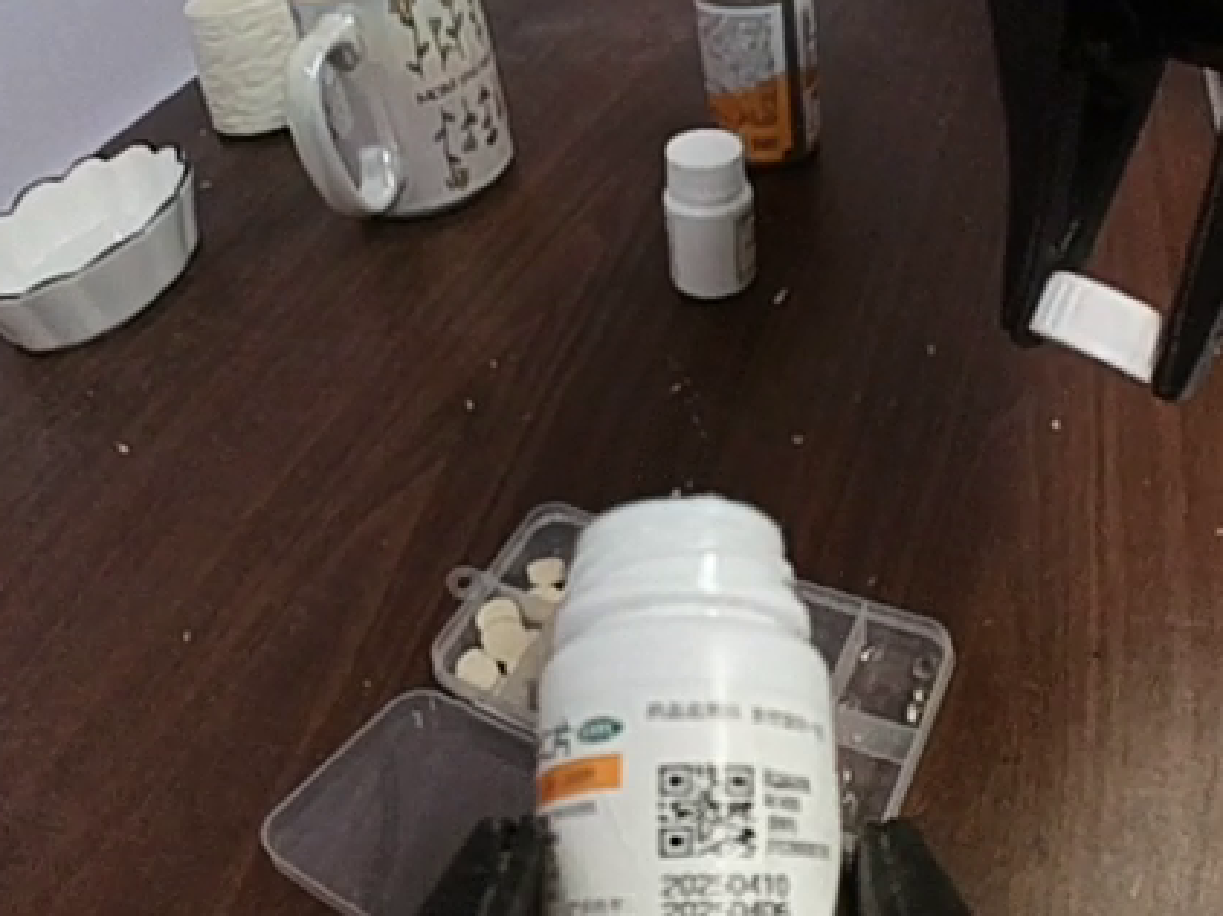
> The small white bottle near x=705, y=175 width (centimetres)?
3.1 centimetres.
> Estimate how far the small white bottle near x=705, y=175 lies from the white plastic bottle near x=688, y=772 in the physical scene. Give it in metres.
0.279 metres.
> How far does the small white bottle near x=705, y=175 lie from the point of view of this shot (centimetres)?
34.2 centimetres.
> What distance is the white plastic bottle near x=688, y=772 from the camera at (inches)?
3.3 inches.
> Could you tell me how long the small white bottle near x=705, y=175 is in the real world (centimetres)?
6.4 centimetres.
